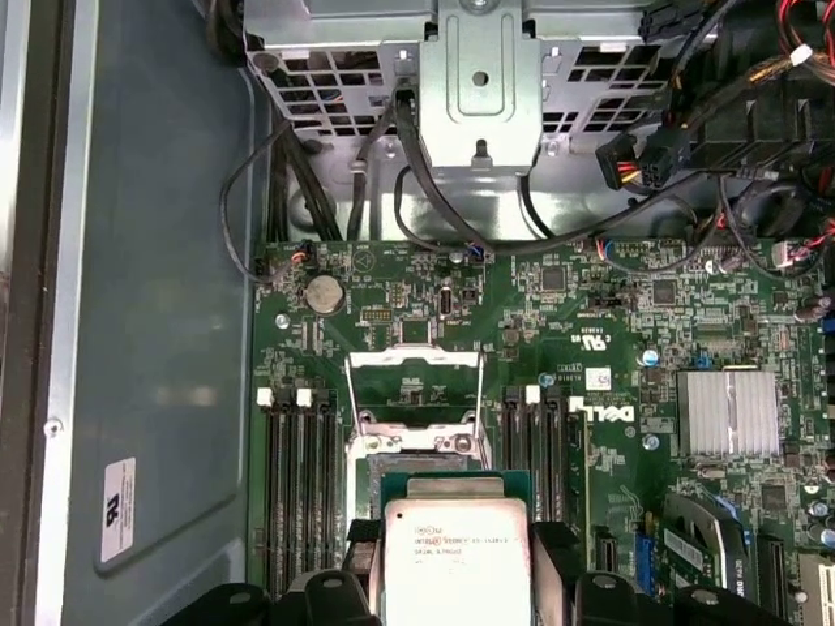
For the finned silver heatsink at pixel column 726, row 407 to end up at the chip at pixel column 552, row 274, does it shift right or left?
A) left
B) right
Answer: A
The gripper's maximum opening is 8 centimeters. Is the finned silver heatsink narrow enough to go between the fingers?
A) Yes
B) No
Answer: A
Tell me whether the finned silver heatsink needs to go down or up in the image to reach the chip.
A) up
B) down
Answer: A
